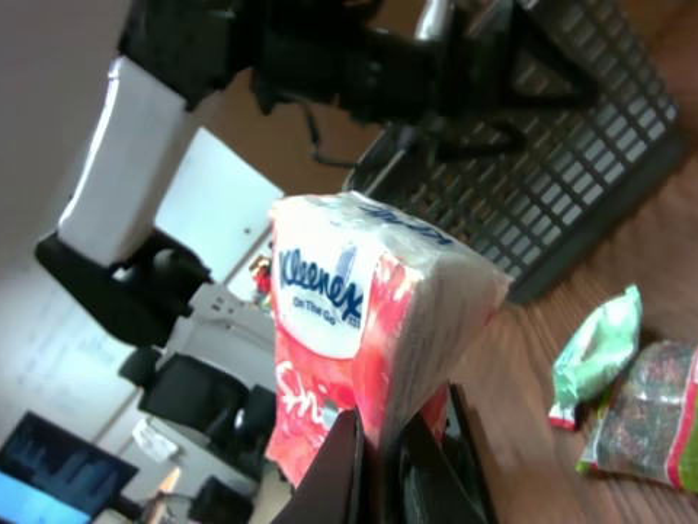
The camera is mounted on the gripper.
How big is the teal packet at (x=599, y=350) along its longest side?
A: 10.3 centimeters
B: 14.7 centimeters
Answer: B: 14.7 centimeters
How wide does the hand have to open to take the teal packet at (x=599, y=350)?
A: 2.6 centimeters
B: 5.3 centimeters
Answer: B: 5.3 centimeters
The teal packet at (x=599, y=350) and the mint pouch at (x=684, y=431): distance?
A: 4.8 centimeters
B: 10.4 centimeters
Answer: B: 10.4 centimeters
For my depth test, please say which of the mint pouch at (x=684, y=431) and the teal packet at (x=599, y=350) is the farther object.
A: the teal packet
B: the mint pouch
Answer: A: the teal packet
